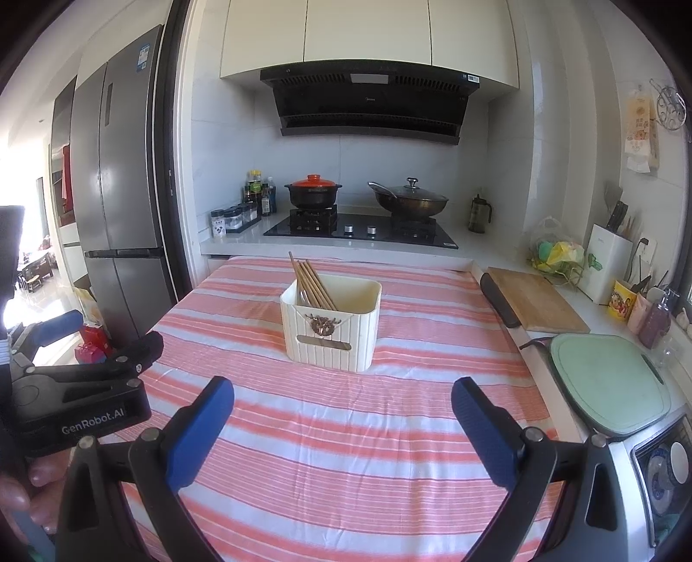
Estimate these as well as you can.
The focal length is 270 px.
What's the distance from my viewpoint to point (404,269)?

The depth is 0.855 metres.

How far is point (466,157) located from point (206,239)?

Around 1.309 metres, point to point.

What is the direct line distance between point (366,123) and point (280,499)?

I'd say 1.357 metres.

